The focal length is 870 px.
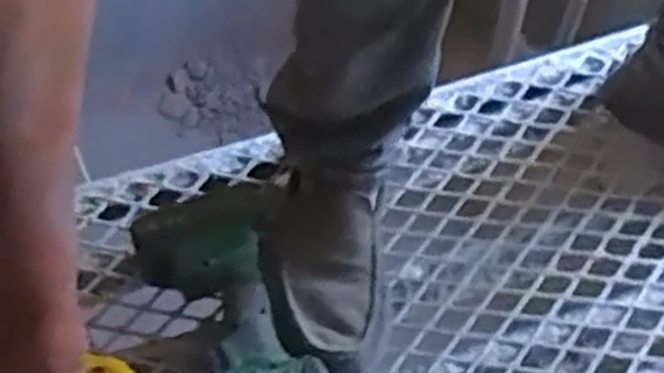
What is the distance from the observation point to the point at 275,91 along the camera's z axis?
72.4cm

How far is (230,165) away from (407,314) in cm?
23.0

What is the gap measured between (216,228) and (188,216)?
1.00 inches

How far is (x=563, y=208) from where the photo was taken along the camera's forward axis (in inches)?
33.13

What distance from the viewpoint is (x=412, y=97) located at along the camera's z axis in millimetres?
687

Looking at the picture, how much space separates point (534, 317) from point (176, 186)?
13.92 inches

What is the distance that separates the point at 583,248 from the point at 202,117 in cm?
153.3

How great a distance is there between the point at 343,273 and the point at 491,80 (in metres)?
0.315

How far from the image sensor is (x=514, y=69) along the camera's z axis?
948mm

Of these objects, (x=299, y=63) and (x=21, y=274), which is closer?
(x=21, y=274)

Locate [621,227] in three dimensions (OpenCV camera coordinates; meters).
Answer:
(0.269, 0.039, 0.835)

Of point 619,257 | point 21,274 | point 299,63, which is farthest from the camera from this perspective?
point 619,257

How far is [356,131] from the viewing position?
0.699m

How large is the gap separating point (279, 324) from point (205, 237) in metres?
0.096

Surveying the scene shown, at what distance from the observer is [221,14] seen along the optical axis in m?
2.242

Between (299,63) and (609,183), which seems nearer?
(299,63)

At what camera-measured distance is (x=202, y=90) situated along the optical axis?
2.234 metres

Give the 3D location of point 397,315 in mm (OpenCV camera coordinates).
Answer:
(57, 116, 776)

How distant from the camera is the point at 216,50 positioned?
224.7cm

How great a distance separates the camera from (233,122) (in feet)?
7.481

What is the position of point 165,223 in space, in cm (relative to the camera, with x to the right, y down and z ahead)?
(-13.9, 3.1, 72.1)

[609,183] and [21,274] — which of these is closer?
[21,274]

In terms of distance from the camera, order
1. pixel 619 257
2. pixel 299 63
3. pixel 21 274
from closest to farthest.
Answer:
pixel 21 274
pixel 299 63
pixel 619 257
